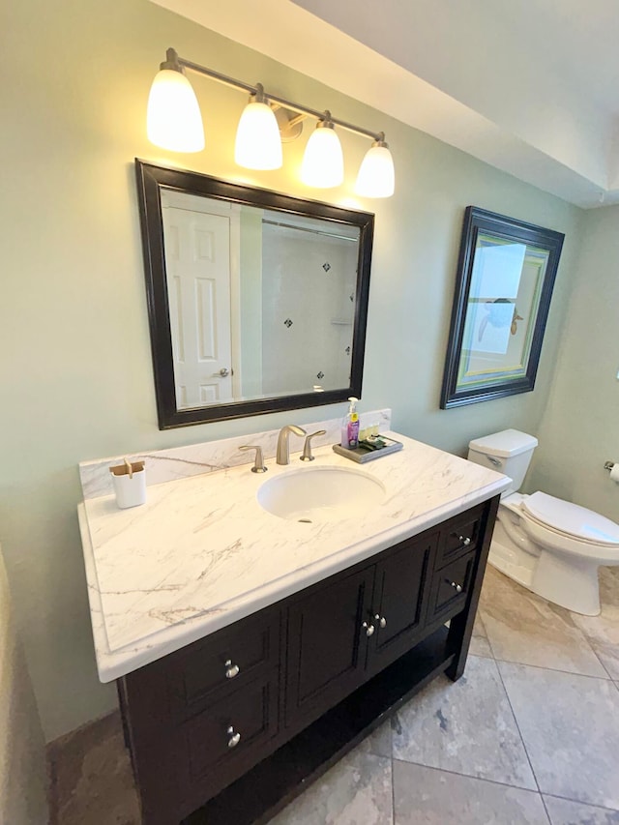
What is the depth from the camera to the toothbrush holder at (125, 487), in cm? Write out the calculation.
Edge pixels: (125, 459), (125, 509)
Physical span parallel to the image plane ≈ 13.0 cm
Span in pixels = 509 - 459 = 50 px
Focal length ≈ 370 px
Distance from the camera = focal length * physical span / span in pixels = 370 * 13.0 / 50 = 96.2 cm
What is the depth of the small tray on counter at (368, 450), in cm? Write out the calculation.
Edge pixels: (341, 456), (400, 441)
Physical span parallel to the image plane ≈ 22.4 cm
Span in pixels = sqrt((400 - 341)^2 + (456 - 441)^2) = 61 px
Distance from the camera = focal length * physical span / span in pixels = 370 * 22.4 / 61 = 135.9 cm
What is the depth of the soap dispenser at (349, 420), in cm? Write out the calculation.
Edge pixels: (353, 397), (348, 449)
Physical span parallel to the image plane ≈ 20.0 cm
Span in pixels = sqrt((353 - 348)^2 + (449 - 397)^2) = 52 px
Distance from the camera = focal length * physical span / span in pixels = 370 * 20.0 / 52 = 142.3 cm
